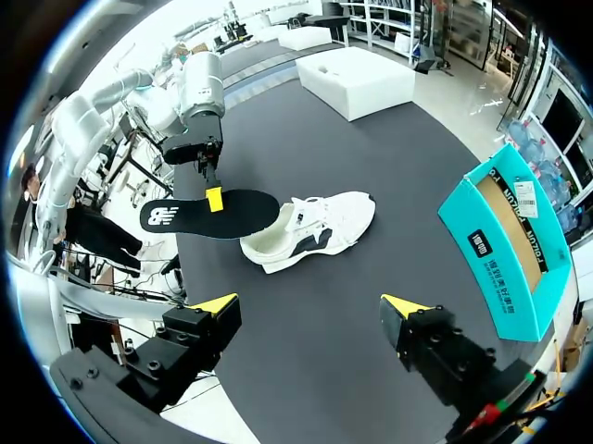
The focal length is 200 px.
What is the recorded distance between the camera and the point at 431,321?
0.065 m

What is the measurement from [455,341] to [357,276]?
0.350 meters

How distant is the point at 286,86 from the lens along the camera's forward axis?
732mm

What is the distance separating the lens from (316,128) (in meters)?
0.574

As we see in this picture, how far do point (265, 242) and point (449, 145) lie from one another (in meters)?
0.619

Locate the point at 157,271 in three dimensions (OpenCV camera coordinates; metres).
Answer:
(-1.469, 0.425, 1.417)

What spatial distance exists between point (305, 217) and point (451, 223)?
13.24 inches

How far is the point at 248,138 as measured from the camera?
62.1 centimetres

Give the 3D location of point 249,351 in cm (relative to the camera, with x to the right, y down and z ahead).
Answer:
(-14.0, 28.6, 36.7)

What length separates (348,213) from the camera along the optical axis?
15.06 inches

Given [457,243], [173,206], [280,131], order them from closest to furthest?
[173,206] → [457,243] → [280,131]

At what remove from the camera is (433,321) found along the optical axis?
0.213 ft

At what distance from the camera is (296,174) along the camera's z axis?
0.516 meters

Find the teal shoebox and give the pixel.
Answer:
[510,232]

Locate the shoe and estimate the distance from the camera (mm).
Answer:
(320, 227), 359 mm

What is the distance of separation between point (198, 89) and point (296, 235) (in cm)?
34.5

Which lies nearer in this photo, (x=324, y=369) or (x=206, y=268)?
(x=324, y=369)

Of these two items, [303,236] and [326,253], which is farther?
[326,253]

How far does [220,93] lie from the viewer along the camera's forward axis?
286 mm

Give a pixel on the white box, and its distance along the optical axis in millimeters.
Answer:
(357, 78), 442 millimeters
